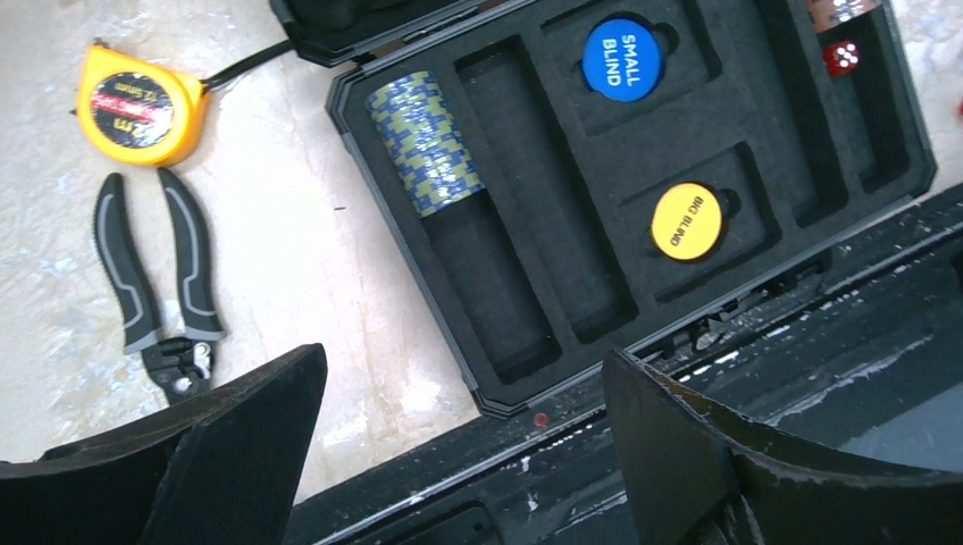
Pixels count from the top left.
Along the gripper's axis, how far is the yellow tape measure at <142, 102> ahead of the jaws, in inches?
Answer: 6.5 in.
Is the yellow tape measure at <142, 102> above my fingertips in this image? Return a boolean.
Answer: True.
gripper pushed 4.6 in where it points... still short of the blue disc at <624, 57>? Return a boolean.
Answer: True
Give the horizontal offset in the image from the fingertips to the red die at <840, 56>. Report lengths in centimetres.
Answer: 22.7 cm right.
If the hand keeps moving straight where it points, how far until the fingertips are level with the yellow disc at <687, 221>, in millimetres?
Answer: 151 mm.
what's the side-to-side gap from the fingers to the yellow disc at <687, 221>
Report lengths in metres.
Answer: 0.134 m right.
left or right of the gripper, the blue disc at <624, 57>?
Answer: Right.
